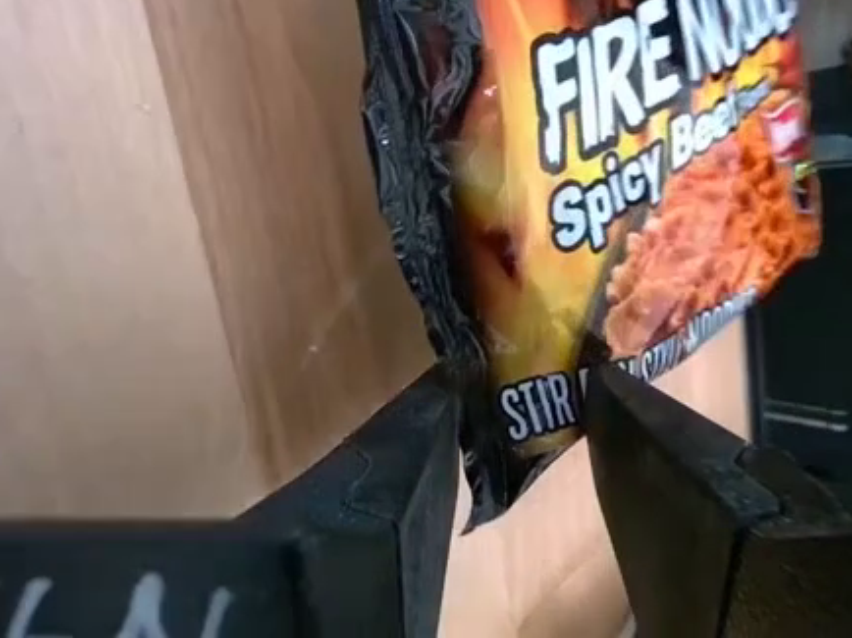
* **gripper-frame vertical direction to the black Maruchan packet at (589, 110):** up
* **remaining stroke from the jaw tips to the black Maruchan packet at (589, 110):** 1 centimetre
